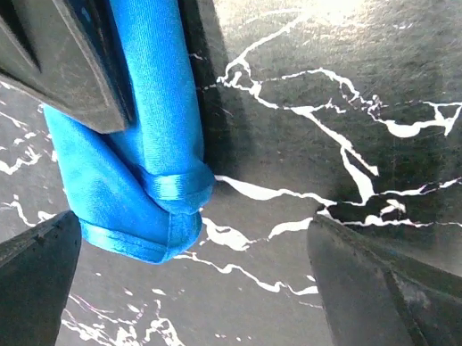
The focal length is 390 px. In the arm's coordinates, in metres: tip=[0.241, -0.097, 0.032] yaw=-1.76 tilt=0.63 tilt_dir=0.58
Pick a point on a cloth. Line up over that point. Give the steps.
Cloth: pixel (136, 175)
Spot straight below the gripper: (194, 218)
Offset right in the picture ≈ -0.025 m
Offset up in the picture ≈ 0.014 m
Picture right, in the arm's axes = (cos(yaw), sin(yaw)) = (cos(-1.76), sin(-1.76)) = (-0.188, -0.982)
Picture up, in the arm's axes = (-sin(yaw), cos(yaw)) = (0.982, -0.188)
Move = offset right × picture right + offset up × picture up = -0.025 × (-0.188, -0.982) + 0.014 × (0.982, -0.188) = (0.018, 0.022) m
New position = tip + move = (0.241, -0.097) + (0.018, 0.022) = (0.259, -0.075) m
Distance to move = √(0.018² + 0.022²) = 0.028 m
Lined up to begin with (within 0.02 m)? 0.028 ≥ 0.02, so no
